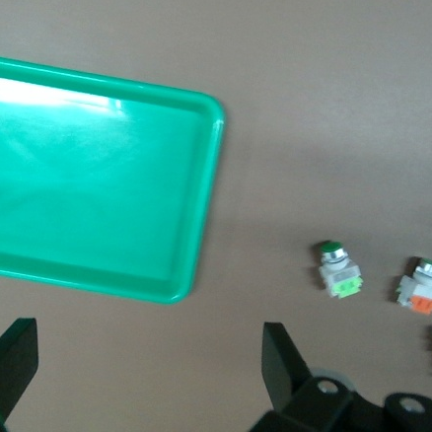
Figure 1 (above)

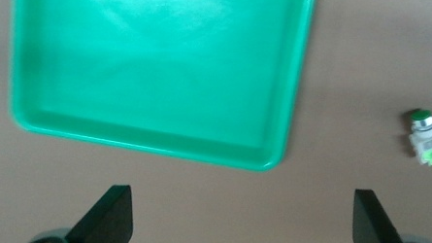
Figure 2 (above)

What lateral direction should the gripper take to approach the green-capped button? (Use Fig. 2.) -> right
